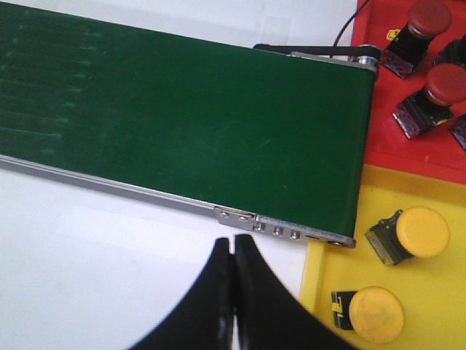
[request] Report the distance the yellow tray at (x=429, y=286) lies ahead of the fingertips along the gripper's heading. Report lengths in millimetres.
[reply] Approximately 172 millimetres.
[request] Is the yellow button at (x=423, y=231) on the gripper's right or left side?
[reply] Right, that's it.
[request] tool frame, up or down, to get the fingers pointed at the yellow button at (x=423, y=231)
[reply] The gripper should go down.
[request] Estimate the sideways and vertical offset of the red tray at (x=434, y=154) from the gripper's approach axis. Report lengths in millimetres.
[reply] Aligning the claw with the red tray at (x=434, y=154) in the gripper frame takes 199 millimetres right and 45 millimetres down.
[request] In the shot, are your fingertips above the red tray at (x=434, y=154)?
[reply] No.
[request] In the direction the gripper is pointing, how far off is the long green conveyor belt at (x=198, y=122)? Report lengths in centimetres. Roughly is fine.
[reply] Around 21 centimetres to go.
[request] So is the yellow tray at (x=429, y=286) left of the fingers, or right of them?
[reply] Right, as far as I can tell.
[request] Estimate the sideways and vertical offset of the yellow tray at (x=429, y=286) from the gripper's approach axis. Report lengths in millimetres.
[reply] Move the gripper 176 millimetres right and 145 millimetres down.
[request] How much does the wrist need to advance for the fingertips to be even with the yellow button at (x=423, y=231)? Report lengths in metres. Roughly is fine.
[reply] About 0.14 metres.
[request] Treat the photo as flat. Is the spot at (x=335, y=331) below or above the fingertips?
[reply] The spot at (x=335, y=331) appears below the fingertips in the photo.
